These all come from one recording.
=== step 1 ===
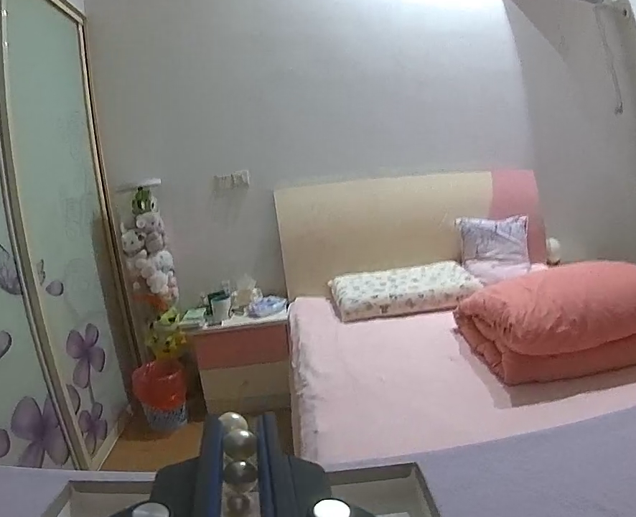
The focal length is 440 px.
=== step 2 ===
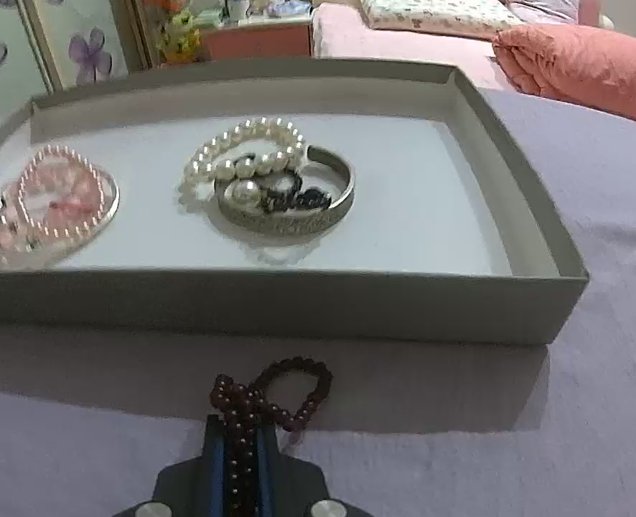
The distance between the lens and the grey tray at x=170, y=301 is 0.5 feet.
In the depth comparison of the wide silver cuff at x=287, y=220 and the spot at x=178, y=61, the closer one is the wide silver cuff at x=287, y=220.
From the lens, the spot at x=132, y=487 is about 0.4 feet away.
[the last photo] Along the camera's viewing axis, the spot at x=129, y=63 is 6.2 feet out.
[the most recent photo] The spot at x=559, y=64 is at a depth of 3.0 feet.
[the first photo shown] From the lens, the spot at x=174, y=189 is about 7.2 feet away.
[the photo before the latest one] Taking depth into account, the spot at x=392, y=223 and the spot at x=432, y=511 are 6.6 feet apart.
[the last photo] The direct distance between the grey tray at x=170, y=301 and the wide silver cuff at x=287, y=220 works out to 0.2 feet.
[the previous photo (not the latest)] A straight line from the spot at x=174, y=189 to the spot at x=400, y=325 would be 4.3 feet long.
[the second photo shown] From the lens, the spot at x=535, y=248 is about 0.5 feet away.
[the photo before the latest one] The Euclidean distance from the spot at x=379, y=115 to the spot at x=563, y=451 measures 6.8 feet.
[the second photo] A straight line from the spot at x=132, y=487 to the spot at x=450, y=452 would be 0.3 feet long.
